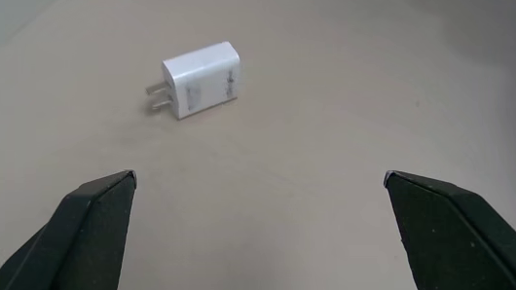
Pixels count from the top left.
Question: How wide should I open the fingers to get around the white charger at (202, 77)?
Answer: About 3.4 cm.

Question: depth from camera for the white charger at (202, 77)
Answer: About 21.7 cm.

